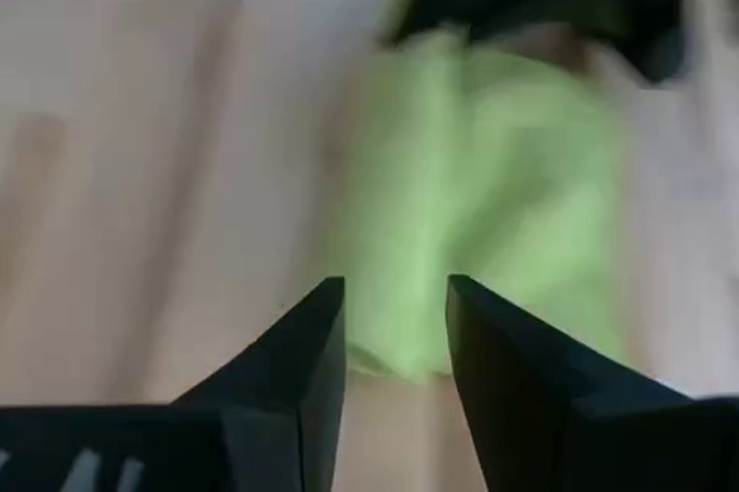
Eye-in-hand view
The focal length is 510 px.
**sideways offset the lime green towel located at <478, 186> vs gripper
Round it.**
My estimate is 4 centimeters right.

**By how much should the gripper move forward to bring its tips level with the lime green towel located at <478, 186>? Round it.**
9 centimeters forward.

